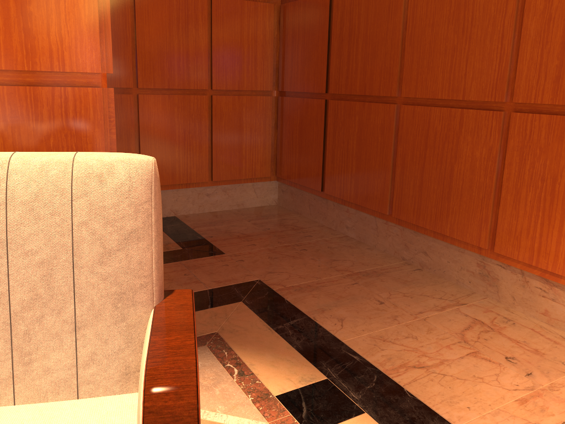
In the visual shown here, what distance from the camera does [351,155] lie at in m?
3.65

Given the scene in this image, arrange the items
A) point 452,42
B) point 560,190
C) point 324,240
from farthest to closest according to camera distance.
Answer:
point 324,240 → point 452,42 → point 560,190

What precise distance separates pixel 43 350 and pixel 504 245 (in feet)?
7.40

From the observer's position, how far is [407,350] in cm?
219

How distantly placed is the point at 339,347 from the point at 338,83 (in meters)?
2.16

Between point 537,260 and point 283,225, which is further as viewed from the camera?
point 283,225

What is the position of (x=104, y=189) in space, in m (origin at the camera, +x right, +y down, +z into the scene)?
(-0.44, -0.01, 1.20)

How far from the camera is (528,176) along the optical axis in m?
2.45

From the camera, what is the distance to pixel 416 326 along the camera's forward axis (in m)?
2.42

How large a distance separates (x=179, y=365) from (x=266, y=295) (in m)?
1.77

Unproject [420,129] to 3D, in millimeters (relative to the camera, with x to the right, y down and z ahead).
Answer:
(857, -392, 3045)

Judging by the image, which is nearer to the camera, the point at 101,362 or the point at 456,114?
the point at 101,362

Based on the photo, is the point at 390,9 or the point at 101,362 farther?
the point at 390,9

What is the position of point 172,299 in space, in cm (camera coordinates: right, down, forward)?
(-30, 29, 132)

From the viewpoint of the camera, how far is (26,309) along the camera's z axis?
1176 mm

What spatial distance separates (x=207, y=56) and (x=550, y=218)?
2.89 metres

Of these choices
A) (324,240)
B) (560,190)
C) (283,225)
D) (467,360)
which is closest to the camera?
(467,360)

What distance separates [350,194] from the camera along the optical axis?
146 inches

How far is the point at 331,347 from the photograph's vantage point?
2201mm

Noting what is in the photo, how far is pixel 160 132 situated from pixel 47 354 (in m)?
3.01

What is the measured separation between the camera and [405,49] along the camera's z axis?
10.1 feet

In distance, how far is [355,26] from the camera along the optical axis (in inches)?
138

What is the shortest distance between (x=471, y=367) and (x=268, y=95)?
121 inches
